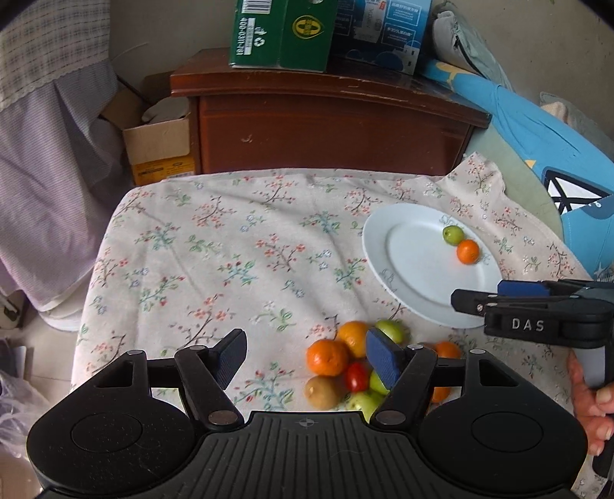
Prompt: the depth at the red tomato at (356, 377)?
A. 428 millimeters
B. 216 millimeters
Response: B.

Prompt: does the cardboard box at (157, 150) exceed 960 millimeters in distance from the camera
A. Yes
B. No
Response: B.

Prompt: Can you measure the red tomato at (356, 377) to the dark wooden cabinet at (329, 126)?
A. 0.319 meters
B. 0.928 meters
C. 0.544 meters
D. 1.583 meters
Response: A.

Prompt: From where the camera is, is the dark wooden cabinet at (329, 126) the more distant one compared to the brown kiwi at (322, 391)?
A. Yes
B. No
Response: A.

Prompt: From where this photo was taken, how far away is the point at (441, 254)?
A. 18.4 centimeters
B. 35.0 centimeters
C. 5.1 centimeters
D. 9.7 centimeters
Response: B.

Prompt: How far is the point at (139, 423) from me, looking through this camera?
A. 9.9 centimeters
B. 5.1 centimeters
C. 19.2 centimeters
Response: B.

